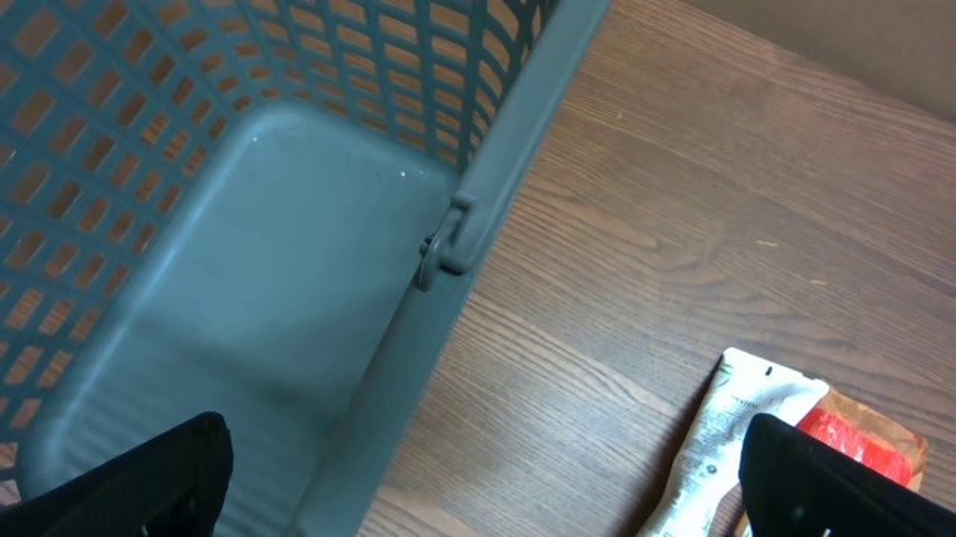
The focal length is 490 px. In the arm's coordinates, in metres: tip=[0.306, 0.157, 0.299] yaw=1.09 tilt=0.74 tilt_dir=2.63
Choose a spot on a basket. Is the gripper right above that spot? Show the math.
Basket: pixel (266, 149)
Going straight down, the gripper lands at: (468, 420)
Error right in the image ≈ -0.181 m
Error up in the image ≈ 0.225 m
Image right, in the arm's axes = (cos(yaw), sin(yaw)) = (cos(1.09), sin(1.09)) = (0.462, 0.887)
Image up, in the arm's axes = (-sin(yaw), cos(yaw)) = (-0.887, 0.462)
Move = error right × image right + error up × image up = -0.181 × (0.462, 0.887) + 0.225 × (-0.887, 0.462) = (-0.283, -0.057) m
New position = tip + move = (0.306, 0.157) + (-0.283, -0.057) = (0.023, 0.100) m
Length of the move = √((-0.283)² + (-0.057)²) = 0.289 m
Lined up (within 0.02 m)? 0.289 ≥ 0.02, so no
